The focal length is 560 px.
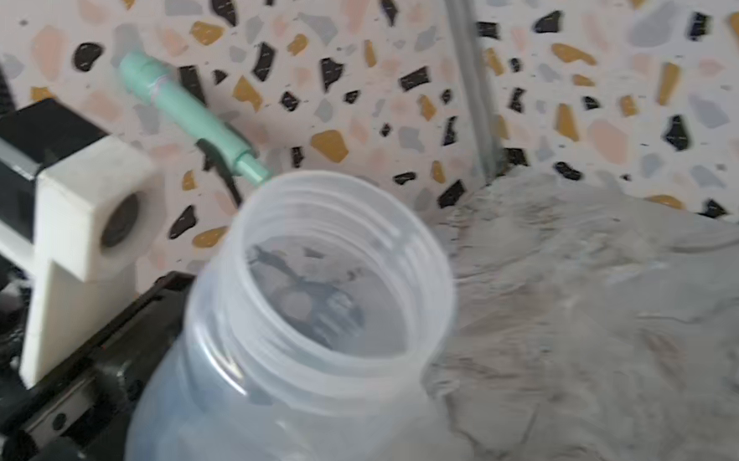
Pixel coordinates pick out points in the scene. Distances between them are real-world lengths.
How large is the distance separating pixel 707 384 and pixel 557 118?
0.42m

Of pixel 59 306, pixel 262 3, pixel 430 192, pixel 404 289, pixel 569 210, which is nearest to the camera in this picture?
pixel 404 289

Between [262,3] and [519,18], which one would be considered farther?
[519,18]

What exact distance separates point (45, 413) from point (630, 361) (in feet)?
1.74

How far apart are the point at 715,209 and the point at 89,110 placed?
29.18 inches

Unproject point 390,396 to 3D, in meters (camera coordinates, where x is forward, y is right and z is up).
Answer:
(0.124, 0.004, -0.034)

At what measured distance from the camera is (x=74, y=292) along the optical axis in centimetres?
16.5

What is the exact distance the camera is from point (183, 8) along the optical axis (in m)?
0.67

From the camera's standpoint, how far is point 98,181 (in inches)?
5.56

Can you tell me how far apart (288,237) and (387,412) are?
0.04m

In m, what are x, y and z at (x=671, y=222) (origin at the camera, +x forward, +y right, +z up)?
(0.706, 0.344, 0.005)

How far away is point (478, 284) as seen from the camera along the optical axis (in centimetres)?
72.1

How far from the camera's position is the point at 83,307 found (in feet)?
0.57

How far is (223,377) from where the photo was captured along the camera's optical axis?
126 mm

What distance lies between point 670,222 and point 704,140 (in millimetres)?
90

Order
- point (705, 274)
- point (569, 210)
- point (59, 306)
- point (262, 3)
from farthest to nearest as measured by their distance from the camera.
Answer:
point (569, 210) > point (262, 3) > point (705, 274) > point (59, 306)

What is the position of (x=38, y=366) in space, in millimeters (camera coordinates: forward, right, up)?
(169, -108, -42)

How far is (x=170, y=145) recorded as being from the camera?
0.70m

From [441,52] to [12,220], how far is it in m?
0.79

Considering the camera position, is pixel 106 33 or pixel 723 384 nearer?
pixel 723 384

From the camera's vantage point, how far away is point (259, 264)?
12.9cm

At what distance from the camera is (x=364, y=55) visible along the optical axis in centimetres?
81.3

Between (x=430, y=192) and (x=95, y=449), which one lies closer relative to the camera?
(x=95, y=449)
